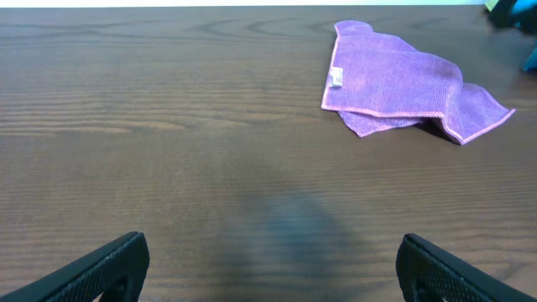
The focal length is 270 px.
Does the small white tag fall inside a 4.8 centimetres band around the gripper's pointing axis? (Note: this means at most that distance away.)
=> no
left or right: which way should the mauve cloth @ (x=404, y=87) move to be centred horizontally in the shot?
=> left
